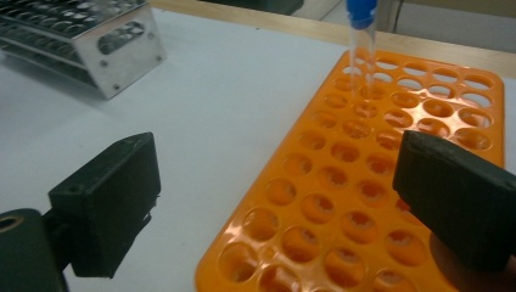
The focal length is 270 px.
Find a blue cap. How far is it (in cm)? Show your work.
Position in the image: (363, 13)
Endpoints: (348, 14), (374, 14)
Apparent size = 374 - 348 = 26 px
Actual size: about 1.3 cm
Distance = focal length * actual size / apparent size = 270 * 1.3 / 26 = 13.5 cm
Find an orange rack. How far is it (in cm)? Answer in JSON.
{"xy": [321, 234], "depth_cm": 13.3}
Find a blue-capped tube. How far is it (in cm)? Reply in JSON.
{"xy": [359, 32], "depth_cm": 14.6}
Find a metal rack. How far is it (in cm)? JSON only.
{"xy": [90, 39], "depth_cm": 26.6}
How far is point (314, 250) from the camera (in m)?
0.128
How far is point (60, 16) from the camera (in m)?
0.290
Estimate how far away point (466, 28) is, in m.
1.339
